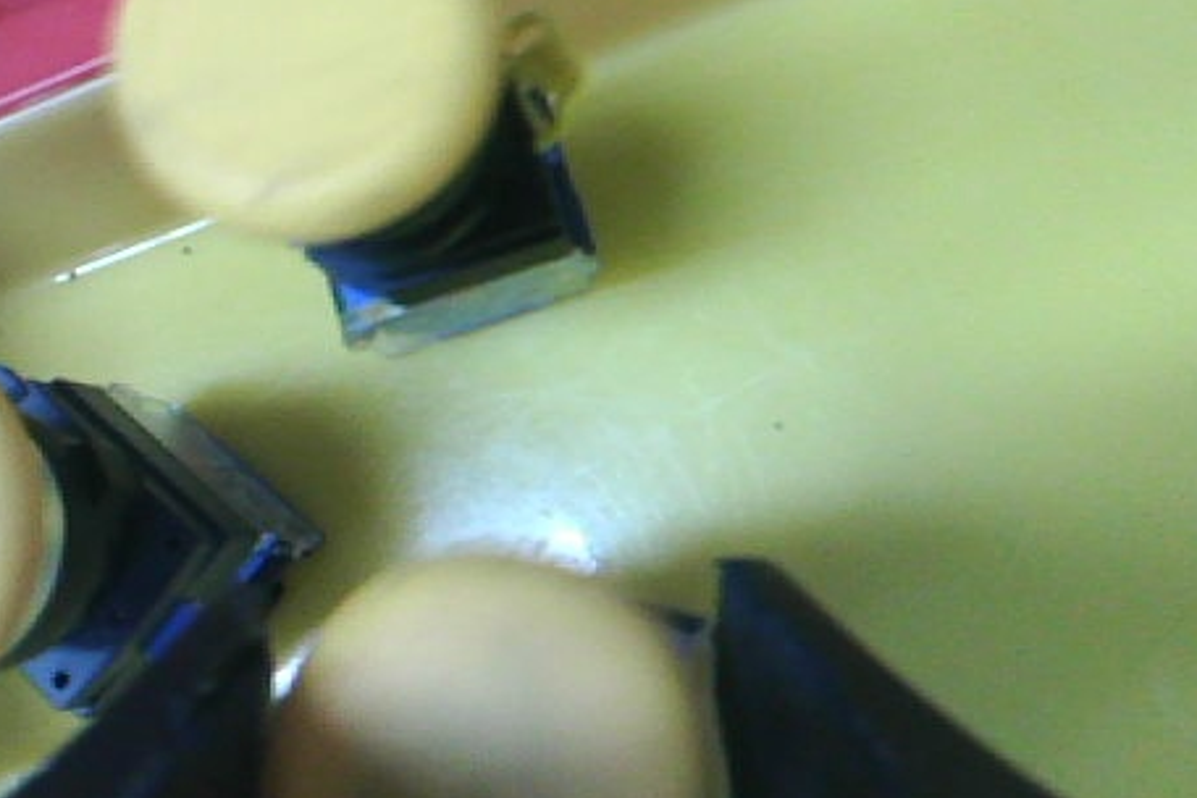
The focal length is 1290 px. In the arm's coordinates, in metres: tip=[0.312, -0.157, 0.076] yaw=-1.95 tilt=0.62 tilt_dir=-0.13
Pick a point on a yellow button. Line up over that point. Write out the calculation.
Yellow button: at (492, 767)
Going straight down, the gripper lands at: (515, 676)
Error right in the image ≈ 0.002 m
Error up in the image ≈ -0.006 m
Image right, in the arm's axes = (cos(yaw), sin(yaw)) = (cos(-1.95), sin(-1.95)) = (-0.370, -0.929)
Image up, in the arm's axes = (-sin(yaw), cos(yaw)) = (0.929, -0.370)
Move = error right × image right + error up × image up = 0.002 × (-0.370, -0.929) + (-0.006) × (0.929, -0.370) = (-0.006, 0.000) m
Goal = tip + move = (0.312, -0.157) + (-0.006, 0.000) = (0.306, -0.157) m
Distance to move = √((-0.006)² + 0.000²) = 0.006 m
Already lined up (within 0.02 m)? 0.006 < 0.02, so yes
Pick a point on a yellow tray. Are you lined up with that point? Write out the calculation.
Yellow tray: at (1017, 297)
Going straight down, the gripper lands at: (515, 676)
Error right in the image ≈ 0.060 m
Error up in the image ≈ 0.047 m
Image right, in the arm's axes = (cos(yaw), sin(yaw)) = (cos(-1.95), sin(-1.95)) = (-0.370, -0.929)
Image up, in the arm's axes = (-sin(yaw), cos(yaw)) = (0.929, -0.370)
Move = error right × image right + error up × image up = 0.060 × (-0.370, -0.929) + 0.047 × (0.929, -0.370) = (0.021, -0.073) m
Goal = tip + move = (0.312, -0.157) + (0.021, -0.073) = (0.333, -0.230) m
Distance to move = √(0.021² + (-0.073)²) = 0.076 m
Lined up (within 0.02 m)? 0.076 ≥ 0.02, so no
